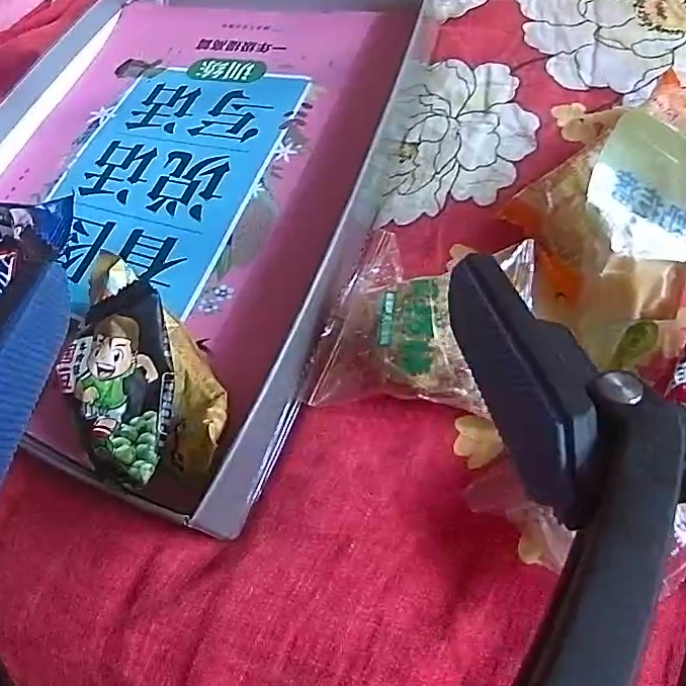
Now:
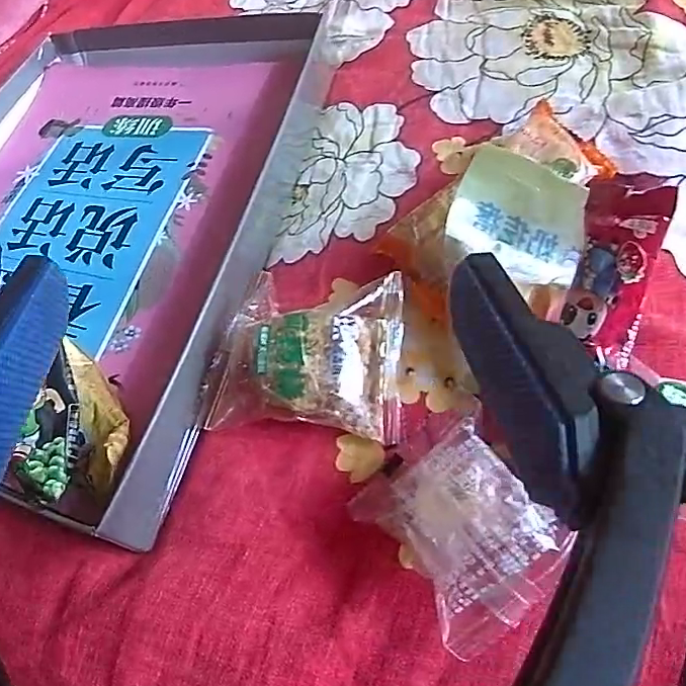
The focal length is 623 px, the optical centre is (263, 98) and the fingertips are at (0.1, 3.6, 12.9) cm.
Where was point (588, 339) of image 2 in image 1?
out of view
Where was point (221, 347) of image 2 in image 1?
[333, 313]
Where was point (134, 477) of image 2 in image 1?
[236, 457]
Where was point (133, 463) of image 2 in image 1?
[237, 442]
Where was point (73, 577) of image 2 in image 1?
[146, 566]
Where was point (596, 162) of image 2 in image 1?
out of view
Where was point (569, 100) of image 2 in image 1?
out of view
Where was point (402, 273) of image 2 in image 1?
[534, 242]
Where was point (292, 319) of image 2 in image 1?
[420, 286]
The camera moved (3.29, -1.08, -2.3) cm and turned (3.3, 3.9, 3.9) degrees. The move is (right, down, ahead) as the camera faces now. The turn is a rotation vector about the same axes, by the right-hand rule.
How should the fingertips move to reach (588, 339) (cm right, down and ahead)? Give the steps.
Match in image 1: out of view, so can't triangulate
Estimated depth ≈ 16.7 cm
Right of the camera ≈ 10.3 cm
Down from the camera ≈ 7.6 cm
Offset = (right, down, depth) − fingertips = (10.3, 7.6, 16.7) − (0.1, 3.6, 12.9) = (10.2, 4.0, 3.8) cm
Between the fingers? no
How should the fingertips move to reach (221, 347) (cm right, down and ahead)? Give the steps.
Match in image 1: (333, 313)
Lens distortion: too large to triangulate
Estimated depth ≈ 22.8 cm
Right of the camera ≈ -1.6 cm
Down from the camera ≈ 9.7 cm
Offset = (right, down, depth) − fingertips = (-1.6, 9.7, 22.8) − (0.1, 3.6, 12.9) = (-1.7, 6.1, 9.9) cm
Between the fingers? no
